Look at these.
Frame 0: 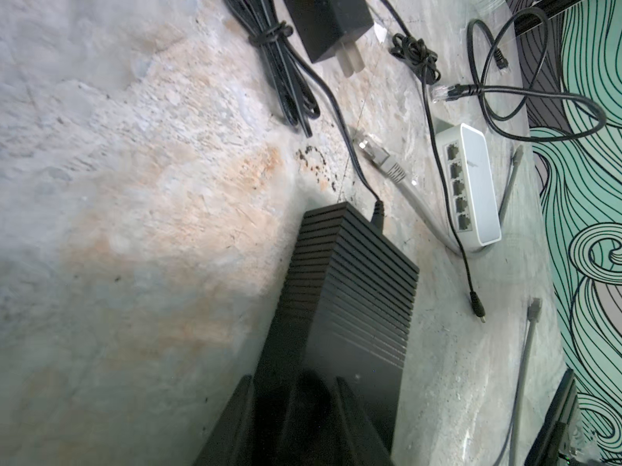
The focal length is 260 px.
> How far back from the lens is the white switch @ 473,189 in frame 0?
0.241 meters
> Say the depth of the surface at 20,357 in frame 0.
0.061 meters
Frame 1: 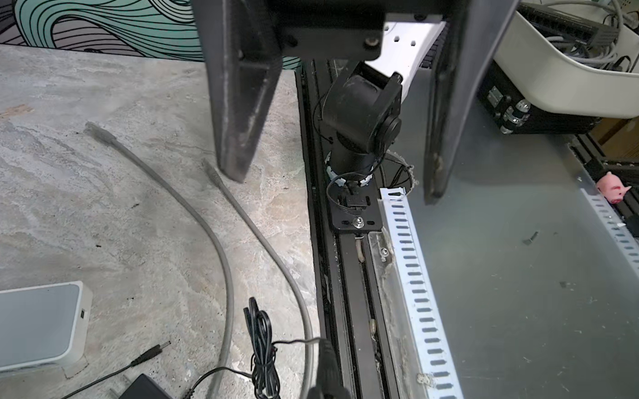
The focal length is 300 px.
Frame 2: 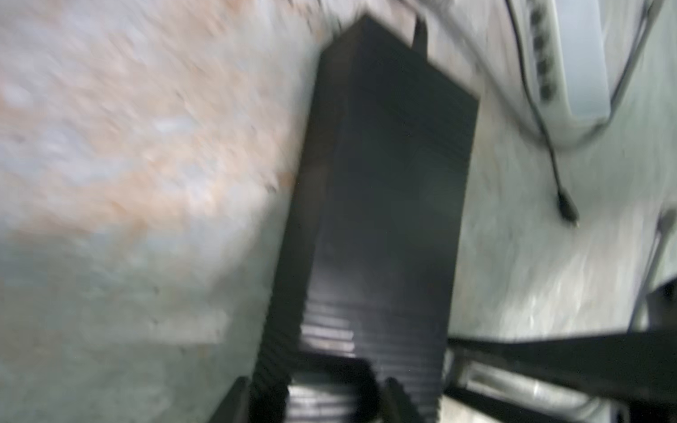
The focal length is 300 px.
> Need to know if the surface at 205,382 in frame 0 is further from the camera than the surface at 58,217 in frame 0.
yes
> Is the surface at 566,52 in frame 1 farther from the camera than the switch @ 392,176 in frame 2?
yes
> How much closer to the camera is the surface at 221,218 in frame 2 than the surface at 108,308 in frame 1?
0.210 meters
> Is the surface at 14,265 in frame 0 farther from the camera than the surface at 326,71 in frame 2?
no
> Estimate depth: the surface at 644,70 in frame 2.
0.363 meters
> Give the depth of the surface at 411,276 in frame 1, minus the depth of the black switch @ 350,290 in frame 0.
0.266 meters
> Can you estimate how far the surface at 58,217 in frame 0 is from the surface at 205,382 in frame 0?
0.068 meters
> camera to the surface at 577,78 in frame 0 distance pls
0.603 meters
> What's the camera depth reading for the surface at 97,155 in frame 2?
0.079 meters
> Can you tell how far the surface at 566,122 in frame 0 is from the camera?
0.611 meters
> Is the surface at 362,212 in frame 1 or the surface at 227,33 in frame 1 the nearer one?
the surface at 227,33 in frame 1
